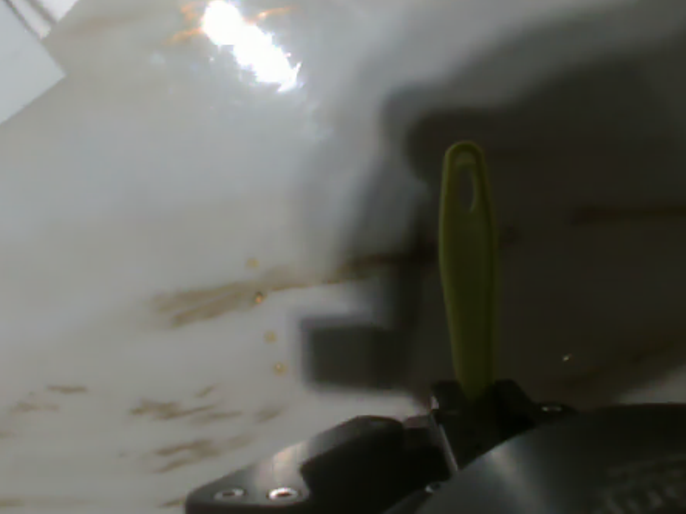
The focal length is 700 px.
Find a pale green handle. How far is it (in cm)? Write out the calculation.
Position in the image: (467, 227)
Opposite edges: (441, 271), (496, 271)
Size in pixels = 496 - 441 = 55 px
Real size: about 1.6 cm
Distance = focal length * real size / size in pixels = 700 * 1.6 / 55 = 20.4 cm
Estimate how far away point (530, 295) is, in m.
0.253
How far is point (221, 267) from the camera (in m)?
0.246
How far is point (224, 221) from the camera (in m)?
0.243
